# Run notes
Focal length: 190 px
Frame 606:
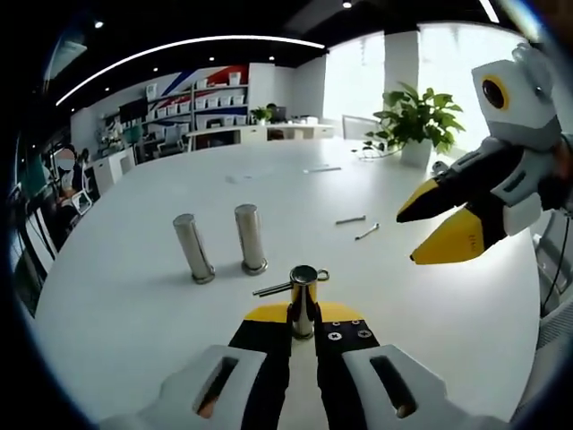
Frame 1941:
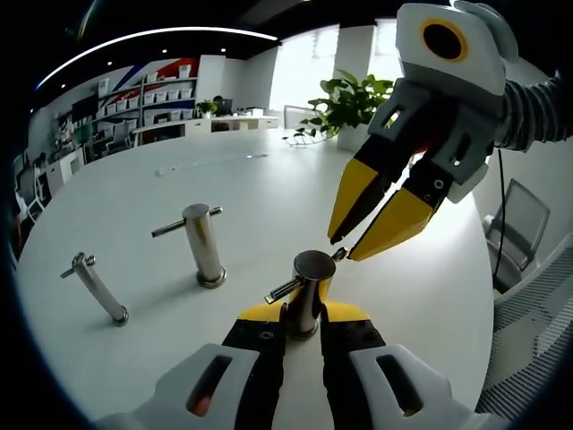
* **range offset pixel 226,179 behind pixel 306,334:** 21.4 cm.
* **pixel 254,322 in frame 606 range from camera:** 7.9 cm.
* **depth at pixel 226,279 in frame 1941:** 14.4 cm.
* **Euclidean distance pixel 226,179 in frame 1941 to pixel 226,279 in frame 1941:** 22.9 cm.
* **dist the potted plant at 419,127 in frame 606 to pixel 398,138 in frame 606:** 10.0 cm.
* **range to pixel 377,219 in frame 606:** 27.1 cm.
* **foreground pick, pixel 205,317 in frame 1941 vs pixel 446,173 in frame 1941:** Pixel 446,173 in frame 1941.
